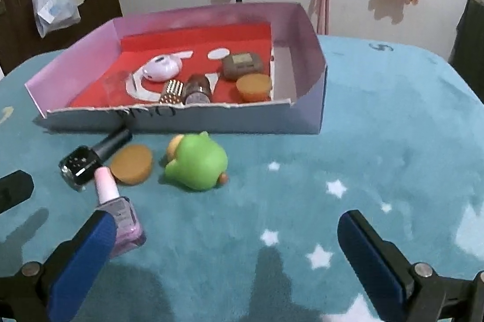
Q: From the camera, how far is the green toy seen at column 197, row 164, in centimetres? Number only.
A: 18.6
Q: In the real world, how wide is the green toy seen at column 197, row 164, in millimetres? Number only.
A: 42
